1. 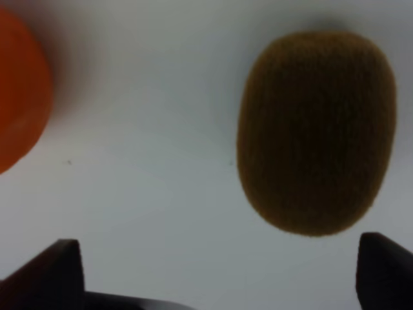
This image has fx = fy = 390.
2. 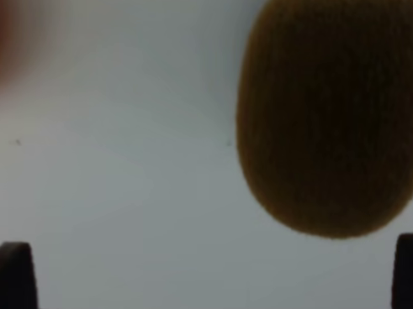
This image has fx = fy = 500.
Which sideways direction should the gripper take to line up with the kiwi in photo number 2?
right
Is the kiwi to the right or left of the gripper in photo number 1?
right
